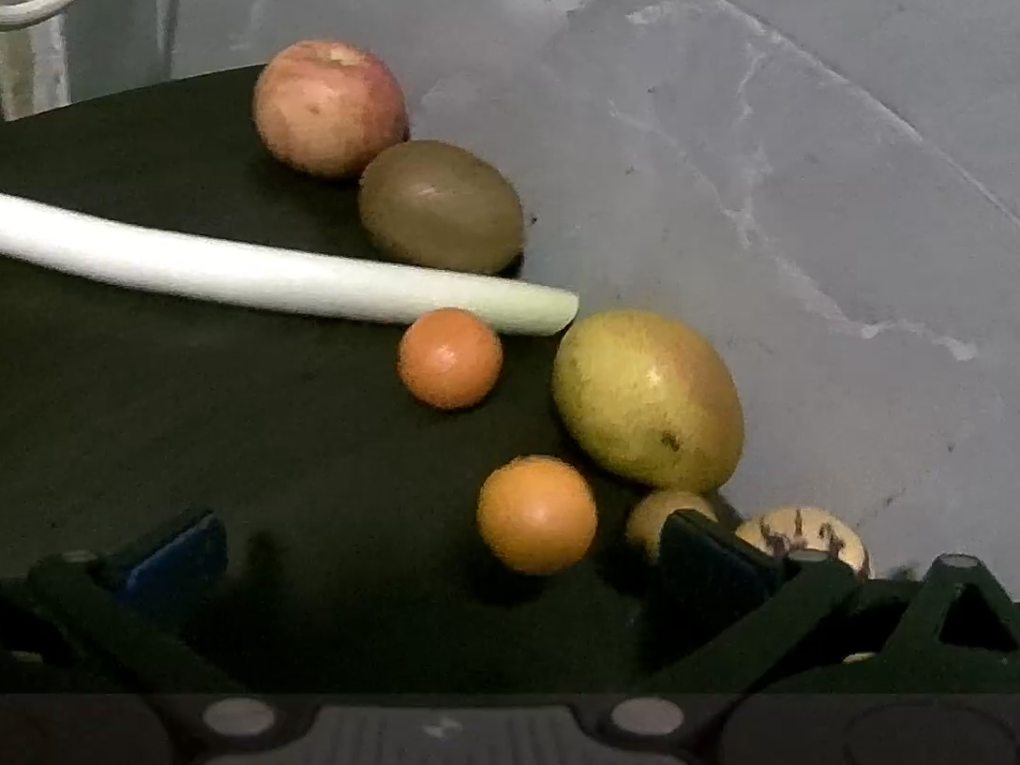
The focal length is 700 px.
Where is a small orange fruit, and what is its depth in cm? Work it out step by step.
Pixel: (449, 358)
Endpoints: (413, 323), (485, 395)
Size in pixels = √((485 - 413)² + (395 - 323)²) = 102 px
Real size ≈ 3.3 cm
Distance = focal length · real size / size in pixels = 700 · 3.3 / 102 = 22.6 cm
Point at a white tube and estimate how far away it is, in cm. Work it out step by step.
Pixel: (157, 261)
Endpoints: (247, 305), (257, 245)
Size in pixels = √((257 - 247)² + (305 - 245)²) = 61 px
Real size ≈ 2.1 cm
Distance = focal length · real size / size in pixels = 700 · 2.1 / 61 = 24.1 cm
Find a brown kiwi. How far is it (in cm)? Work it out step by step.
Pixel: (434, 205)
Endpoints: (359, 193), (522, 216)
Size in pixels = √((522 - 359)² + (216 - 193)²) = 165 px
Real size ≈ 6.2 cm
Distance = focal length · real size / size in pixels = 700 · 6.2 / 165 = 26.3 cm
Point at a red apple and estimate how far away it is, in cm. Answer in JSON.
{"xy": [330, 104], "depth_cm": 27.3}
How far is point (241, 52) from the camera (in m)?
0.432
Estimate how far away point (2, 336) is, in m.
0.211
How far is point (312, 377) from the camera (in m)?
0.234
